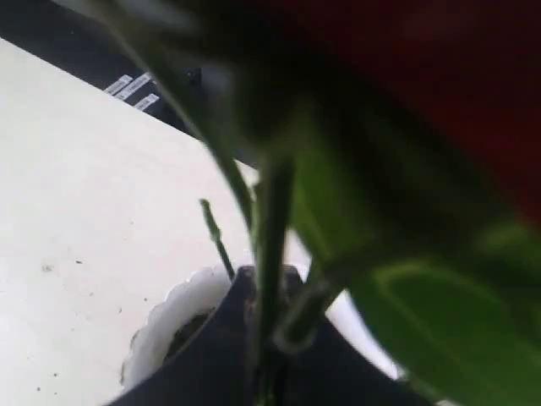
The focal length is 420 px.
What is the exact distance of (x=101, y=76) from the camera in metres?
0.73

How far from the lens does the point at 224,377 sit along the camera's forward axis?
66 mm

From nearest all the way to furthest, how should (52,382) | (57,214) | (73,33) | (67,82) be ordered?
(52,382)
(57,214)
(67,82)
(73,33)

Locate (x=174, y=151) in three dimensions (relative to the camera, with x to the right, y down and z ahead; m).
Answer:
(-0.086, -0.031, 0.379)

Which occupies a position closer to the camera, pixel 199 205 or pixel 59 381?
pixel 59 381

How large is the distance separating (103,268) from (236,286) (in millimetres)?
227

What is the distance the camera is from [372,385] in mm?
64

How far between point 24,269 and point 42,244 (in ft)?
0.07

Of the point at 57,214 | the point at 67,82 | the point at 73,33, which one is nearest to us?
the point at 57,214

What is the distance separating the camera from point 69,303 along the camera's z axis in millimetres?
279

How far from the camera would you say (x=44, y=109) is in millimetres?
392

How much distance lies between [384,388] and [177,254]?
0.26m

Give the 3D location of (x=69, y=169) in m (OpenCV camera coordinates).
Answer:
(-0.167, -0.013, 0.351)

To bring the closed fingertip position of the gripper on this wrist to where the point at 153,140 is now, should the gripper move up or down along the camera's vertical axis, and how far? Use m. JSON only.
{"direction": "up", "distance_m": 0.073}

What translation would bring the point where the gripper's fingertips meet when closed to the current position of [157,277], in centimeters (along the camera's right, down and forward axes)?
(-7.9, 3.3, 17.8)

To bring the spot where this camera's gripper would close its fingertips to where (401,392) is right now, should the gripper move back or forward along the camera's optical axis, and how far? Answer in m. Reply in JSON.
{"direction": "back", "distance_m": 0.058}

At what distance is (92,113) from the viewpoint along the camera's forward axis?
39.7cm

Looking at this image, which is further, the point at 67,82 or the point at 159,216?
the point at 67,82

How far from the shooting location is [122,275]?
11.66 inches

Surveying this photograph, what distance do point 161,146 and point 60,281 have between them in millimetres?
144

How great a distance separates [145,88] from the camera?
727mm

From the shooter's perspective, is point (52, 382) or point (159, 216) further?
point (159, 216)

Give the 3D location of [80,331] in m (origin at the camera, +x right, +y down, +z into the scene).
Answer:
(-0.120, 0.093, 0.269)

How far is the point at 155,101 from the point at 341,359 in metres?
0.69

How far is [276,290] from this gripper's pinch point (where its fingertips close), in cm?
2.1

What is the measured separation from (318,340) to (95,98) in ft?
1.30

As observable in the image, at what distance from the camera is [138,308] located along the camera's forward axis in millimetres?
282
